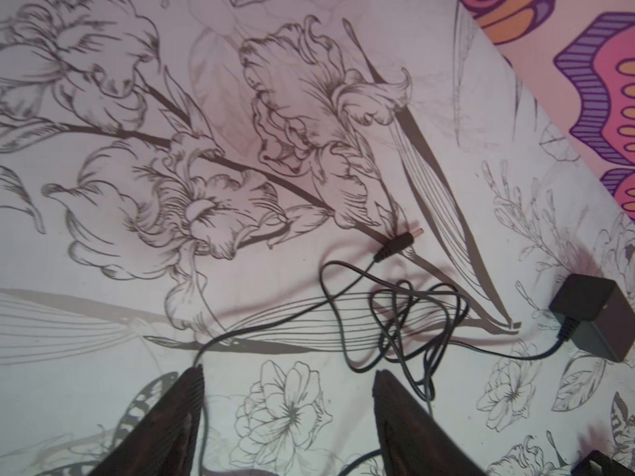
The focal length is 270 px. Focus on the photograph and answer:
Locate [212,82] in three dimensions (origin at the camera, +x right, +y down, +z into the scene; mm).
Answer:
(-50, -69, 121)

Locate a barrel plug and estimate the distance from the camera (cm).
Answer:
(401, 244), 16.3 cm

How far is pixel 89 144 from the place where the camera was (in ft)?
0.342

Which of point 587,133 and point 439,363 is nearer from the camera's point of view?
point 439,363

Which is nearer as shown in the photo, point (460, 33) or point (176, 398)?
point (176, 398)

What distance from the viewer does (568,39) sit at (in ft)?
0.607

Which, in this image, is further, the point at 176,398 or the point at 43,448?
the point at 43,448

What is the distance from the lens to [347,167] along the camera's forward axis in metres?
0.151

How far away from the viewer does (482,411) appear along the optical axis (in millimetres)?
208

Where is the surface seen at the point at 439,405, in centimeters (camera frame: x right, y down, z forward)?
(8.0, 10.4, 19.2)

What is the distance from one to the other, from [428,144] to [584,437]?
0.272 meters

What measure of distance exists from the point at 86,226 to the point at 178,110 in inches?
2.49

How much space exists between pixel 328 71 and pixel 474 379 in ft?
0.693

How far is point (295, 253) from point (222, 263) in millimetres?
38

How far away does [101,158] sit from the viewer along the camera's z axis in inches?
4.19

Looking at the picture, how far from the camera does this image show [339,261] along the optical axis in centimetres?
14.6

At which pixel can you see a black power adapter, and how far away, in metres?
(596, 318), 0.202 metres

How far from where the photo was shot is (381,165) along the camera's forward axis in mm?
159

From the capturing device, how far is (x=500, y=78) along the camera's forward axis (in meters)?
0.188
